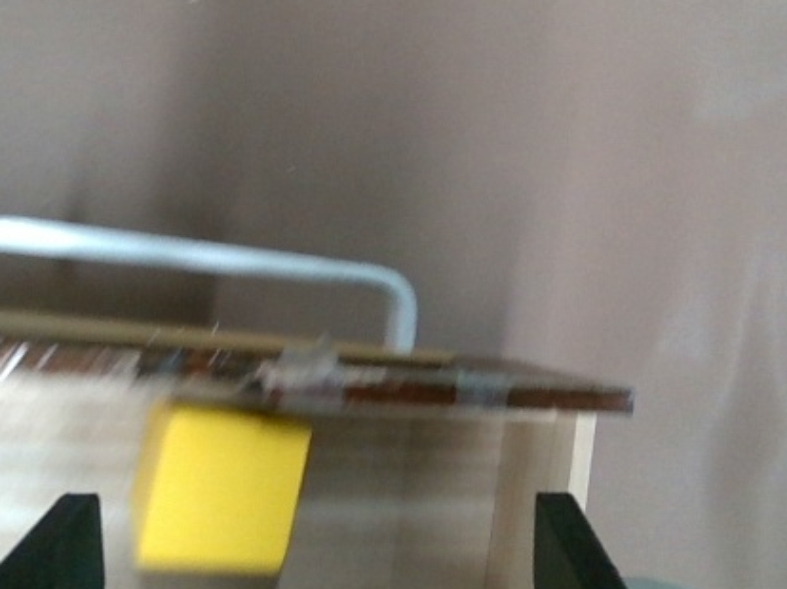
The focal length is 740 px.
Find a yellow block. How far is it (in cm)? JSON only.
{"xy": [221, 472], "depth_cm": 24.7}
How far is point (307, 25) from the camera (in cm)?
42.1
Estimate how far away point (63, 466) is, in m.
0.265
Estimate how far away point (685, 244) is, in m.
0.531
